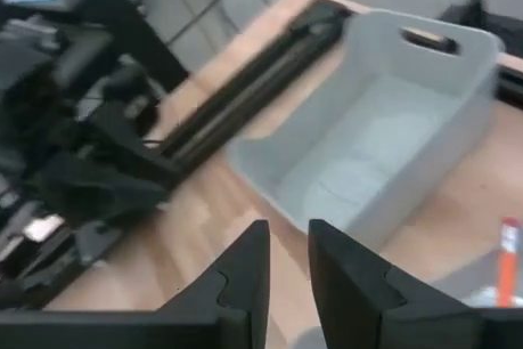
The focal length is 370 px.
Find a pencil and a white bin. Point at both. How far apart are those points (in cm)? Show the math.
Pencil: at (511, 225), depth ≈ 21.1 cm
White bin: at (349, 165), depth ≈ 35.6 cm
Offset across the image ≈ 6.6 cm
Depth offset = 35.6 - 21.1 = 14.5 cm
Total distance = √(offset across the image² + depth offset²) = √(6.6² + 14.5²) = 15.9 cm
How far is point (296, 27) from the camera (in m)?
0.47
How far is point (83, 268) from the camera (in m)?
0.46
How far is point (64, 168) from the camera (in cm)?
24.5
